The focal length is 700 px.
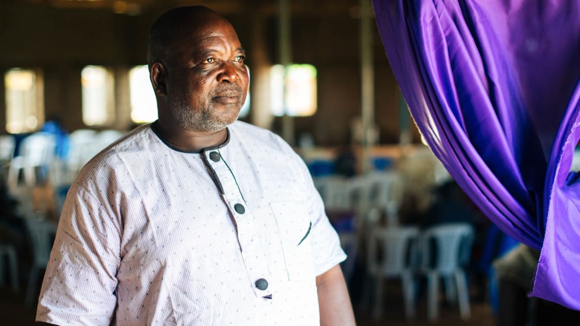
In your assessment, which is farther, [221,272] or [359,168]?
[359,168]

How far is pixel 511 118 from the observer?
1579 millimetres

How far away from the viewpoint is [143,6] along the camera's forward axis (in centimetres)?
1539

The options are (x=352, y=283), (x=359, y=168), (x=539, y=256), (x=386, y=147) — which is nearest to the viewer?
(x=539, y=256)

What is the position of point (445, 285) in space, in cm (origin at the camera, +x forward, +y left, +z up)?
(593, -131, -104)

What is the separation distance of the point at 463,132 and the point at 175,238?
2.18 ft

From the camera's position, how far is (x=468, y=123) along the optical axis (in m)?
1.57

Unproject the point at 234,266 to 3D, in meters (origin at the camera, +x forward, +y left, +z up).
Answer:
(1.49, 0.12, -0.22)

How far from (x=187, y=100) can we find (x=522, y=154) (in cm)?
76

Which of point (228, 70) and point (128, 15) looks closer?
point (228, 70)

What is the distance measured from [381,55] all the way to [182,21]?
45.3 feet

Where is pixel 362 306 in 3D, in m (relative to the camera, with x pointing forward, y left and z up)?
(5.81, -0.60, -1.19)

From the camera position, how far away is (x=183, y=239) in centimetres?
146

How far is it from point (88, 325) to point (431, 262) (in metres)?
4.49

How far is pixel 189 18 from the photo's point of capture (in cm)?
154

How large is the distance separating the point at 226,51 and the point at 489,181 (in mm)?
645

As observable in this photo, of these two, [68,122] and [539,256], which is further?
[68,122]

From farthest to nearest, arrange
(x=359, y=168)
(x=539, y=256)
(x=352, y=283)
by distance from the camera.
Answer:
1. (x=359, y=168)
2. (x=352, y=283)
3. (x=539, y=256)

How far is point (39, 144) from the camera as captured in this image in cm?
1249

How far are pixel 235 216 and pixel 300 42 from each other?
14.6 metres

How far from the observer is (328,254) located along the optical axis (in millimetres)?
1743

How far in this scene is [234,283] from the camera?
4.88 ft

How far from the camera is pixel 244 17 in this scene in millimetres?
15294
